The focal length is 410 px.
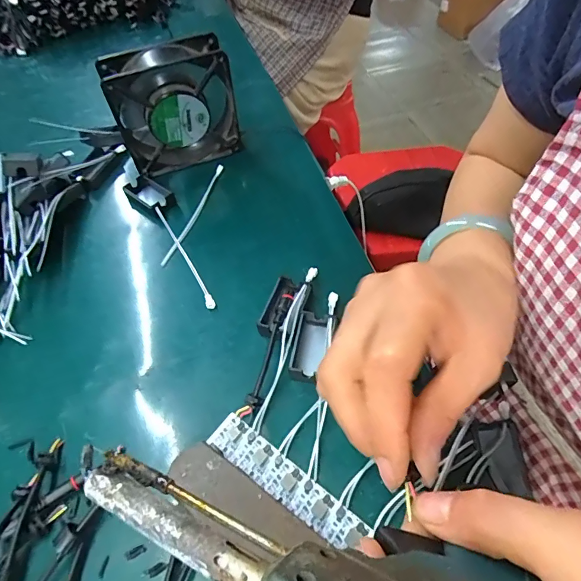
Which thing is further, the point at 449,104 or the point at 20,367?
the point at 449,104

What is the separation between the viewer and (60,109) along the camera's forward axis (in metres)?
0.601

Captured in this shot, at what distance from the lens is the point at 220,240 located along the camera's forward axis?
406 mm

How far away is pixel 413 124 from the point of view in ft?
5.884

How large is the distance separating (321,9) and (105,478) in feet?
3.245

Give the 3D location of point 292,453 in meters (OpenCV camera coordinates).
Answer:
(0.001, 0.108, 0.277)

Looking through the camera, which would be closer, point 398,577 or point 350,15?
point 398,577

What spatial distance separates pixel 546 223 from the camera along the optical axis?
0.725ft

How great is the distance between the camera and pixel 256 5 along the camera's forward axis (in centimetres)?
90.1

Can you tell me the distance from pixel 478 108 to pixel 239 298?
1.893 meters

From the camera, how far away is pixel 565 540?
0.133 metres

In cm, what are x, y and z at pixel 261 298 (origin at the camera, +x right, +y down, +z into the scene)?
(-2.6, 0.7, 36.1)

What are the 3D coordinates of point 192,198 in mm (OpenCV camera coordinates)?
(-117, -111, 490)

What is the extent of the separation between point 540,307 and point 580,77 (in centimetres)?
12.1

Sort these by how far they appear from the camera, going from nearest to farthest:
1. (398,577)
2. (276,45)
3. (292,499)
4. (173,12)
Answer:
(398,577), (292,499), (173,12), (276,45)

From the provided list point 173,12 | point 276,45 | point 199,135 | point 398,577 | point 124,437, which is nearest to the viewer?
point 398,577

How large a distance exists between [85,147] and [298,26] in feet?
2.068

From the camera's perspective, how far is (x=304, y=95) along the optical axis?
38.96 inches

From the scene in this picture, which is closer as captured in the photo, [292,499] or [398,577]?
[398,577]

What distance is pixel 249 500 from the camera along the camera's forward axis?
240mm

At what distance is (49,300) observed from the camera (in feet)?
1.212

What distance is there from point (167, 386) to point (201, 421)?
41mm

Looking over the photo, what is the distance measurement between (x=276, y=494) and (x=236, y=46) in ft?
2.121
